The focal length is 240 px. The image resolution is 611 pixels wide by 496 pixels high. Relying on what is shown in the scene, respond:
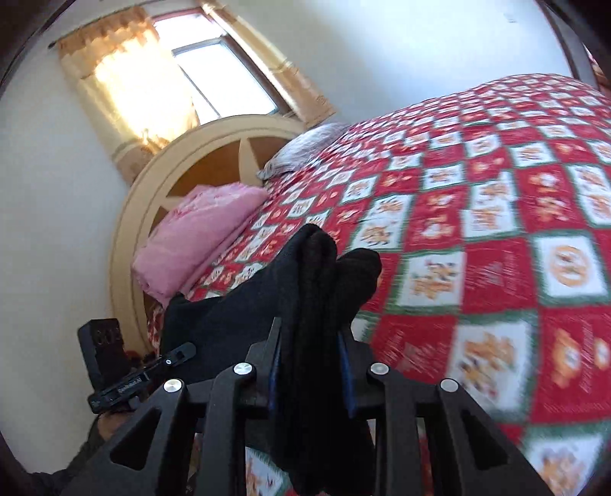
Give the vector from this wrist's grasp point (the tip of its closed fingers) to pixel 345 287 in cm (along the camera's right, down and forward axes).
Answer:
(2.1, -2.2, 0.5)

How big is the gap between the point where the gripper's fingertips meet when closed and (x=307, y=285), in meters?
0.024

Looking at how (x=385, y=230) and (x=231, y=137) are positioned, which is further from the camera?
(x=231, y=137)

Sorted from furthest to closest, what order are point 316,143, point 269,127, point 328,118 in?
point 328,118 → point 269,127 → point 316,143

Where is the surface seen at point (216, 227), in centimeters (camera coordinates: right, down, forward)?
(-30.9, -11.9, 74.7)

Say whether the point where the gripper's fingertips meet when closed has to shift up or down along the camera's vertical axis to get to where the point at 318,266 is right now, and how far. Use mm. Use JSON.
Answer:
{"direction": "up", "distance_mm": 34}

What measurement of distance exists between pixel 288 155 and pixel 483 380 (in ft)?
4.106

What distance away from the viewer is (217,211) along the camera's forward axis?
2.517ft

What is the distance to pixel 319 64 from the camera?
65.21 inches

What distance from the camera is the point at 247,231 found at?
2.570 feet

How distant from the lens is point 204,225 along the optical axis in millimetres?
729

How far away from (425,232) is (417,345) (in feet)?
0.552

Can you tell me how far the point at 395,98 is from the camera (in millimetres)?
1650

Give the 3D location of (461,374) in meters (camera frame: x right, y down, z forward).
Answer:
(0.123, 0.090, 0.143)

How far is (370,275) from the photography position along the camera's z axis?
5.61 inches

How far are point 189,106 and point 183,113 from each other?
2.61 inches

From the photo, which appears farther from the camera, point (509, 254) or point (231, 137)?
point (231, 137)

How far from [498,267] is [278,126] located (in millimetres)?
1615

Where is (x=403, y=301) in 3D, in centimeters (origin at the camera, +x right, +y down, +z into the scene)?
(10.3, 4.2, 23.6)

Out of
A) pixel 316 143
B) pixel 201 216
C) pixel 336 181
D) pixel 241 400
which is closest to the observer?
pixel 241 400

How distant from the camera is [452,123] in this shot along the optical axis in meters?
0.497

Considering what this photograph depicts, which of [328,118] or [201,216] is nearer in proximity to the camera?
[201,216]

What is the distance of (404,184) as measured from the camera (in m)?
0.410

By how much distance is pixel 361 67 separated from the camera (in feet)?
5.051

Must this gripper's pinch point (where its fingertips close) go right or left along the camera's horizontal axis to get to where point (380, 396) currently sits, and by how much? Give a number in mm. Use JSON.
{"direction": "right", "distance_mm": 23}

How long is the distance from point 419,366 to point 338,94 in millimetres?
2430
